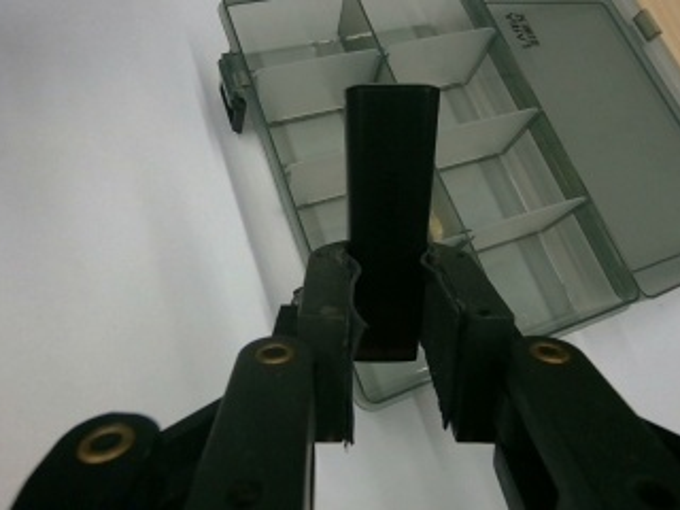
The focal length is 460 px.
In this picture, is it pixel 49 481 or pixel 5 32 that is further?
pixel 5 32

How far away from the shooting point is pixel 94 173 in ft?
0.721

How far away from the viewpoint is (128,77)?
0.785 ft

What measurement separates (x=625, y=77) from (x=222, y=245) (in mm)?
262

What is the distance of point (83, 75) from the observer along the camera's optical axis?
9.29 inches

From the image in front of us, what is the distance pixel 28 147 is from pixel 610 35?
341mm

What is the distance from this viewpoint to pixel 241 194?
0.227 metres

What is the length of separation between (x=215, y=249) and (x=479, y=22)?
18.8 cm

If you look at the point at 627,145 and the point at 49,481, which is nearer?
the point at 49,481

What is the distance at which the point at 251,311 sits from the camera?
0.209 m

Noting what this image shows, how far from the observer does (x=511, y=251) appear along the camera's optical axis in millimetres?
234

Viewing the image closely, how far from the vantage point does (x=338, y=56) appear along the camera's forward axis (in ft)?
0.679

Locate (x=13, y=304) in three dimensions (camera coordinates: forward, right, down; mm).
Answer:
(196, -138, 21)

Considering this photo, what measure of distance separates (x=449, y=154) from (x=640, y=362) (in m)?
0.141

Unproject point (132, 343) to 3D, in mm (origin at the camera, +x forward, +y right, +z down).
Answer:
(198, -88, 38)

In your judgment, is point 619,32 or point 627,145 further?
point 619,32

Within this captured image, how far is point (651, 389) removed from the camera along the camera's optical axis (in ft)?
0.731
